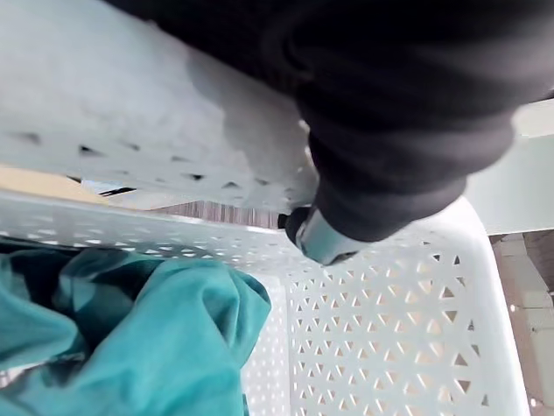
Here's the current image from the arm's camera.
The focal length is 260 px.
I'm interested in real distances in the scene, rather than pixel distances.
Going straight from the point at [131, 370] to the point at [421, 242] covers 168 millimeters.
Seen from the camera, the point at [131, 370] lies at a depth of 119 millimeters.
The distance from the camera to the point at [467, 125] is 49 millimeters.
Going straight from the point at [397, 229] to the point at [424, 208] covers 11 millimeters.
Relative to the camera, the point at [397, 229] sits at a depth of 72 millimeters.
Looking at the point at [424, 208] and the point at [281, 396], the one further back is the point at [281, 396].
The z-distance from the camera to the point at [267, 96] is 66 millimeters.
